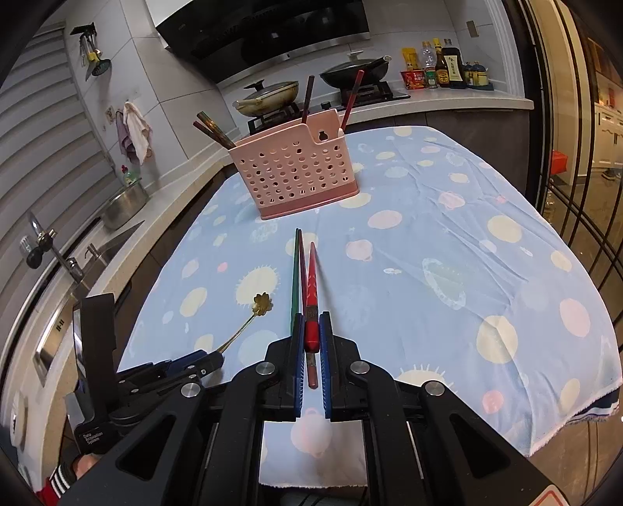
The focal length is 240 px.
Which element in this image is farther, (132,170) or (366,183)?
(132,170)

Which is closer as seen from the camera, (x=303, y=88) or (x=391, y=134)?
(x=391, y=134)

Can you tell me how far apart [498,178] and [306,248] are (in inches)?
14.05

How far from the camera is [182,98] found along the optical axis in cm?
80.0

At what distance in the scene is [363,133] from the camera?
59.7 cm

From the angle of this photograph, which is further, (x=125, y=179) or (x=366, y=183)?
(x=125, y=179)

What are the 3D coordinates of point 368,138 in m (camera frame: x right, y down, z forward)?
(0.150, -0.335, 0.585)

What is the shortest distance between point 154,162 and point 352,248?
1.047 meters

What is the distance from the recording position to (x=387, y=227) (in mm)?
307

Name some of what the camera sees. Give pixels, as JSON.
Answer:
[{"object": "red chopstick", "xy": [312, 296]}]

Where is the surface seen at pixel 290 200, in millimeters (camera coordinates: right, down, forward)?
(-38, -105, 404)

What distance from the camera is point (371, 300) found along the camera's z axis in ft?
0.776

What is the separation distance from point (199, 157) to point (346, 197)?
834mm

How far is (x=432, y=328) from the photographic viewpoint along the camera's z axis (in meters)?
0.190

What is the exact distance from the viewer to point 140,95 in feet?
2.062

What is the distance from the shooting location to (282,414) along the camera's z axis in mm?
62

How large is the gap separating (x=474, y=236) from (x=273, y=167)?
0.308 metres

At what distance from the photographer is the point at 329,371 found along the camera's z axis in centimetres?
7.5
